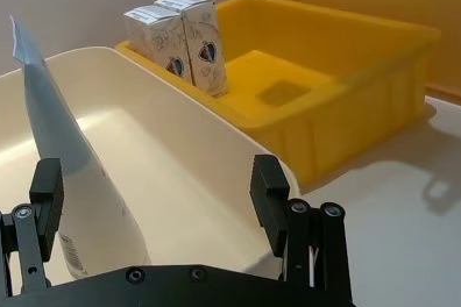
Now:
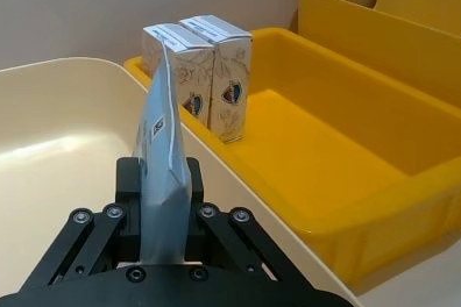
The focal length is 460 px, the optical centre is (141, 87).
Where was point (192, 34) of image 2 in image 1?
[163, 8]
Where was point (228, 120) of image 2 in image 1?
[210, 76]
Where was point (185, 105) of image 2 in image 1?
[168, 68]
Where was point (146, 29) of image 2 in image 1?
[126, 14]
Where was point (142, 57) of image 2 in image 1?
[129, 39]
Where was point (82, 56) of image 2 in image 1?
[80, 48]
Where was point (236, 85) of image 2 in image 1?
[210, 44]
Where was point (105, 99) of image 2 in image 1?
[105, 80]
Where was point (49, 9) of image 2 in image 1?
[44, 14]
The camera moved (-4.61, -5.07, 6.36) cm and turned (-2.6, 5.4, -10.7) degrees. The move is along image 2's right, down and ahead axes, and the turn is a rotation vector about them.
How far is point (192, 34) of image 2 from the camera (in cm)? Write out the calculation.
In image 1: (163, 8)
Lens distortion: small
Without the rotation = (163, 8) rotated by (2.6, -5.4, 10.7) degrees = (136, -12)
Parallax in x = 136 - 192 = -56 px
Pixels from centre = 136 - 141 = -5 px
Depth = (focal length * move right - pixels from centre * move ahead) / parallax = (460 * (-4.61) - (-5) * 6.36) / (-56) = (-2120.6 - (-31.8)) / (-56) = -2088.8 / (-56) = 37.3 cm
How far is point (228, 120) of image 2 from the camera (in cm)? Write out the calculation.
In image 1: (210, 76)
Lens distortion: small
Without the rotation = (210, 76) rotated by (2.6, -5.4, 10.7) degrees = (169, 64)
Parallax in x = 169 - 228 = -59 px
Pixels from centre = 169 - 141 = 28 px
Depth = (focal length * move right - pixels from centre * move ahead) / parallax = (460 * (-4.61) - 28 * 6.36) / (-59) = (-2120.6 - 178.08) / (-59) = -2298.68 / (-59) = 39.0 cm
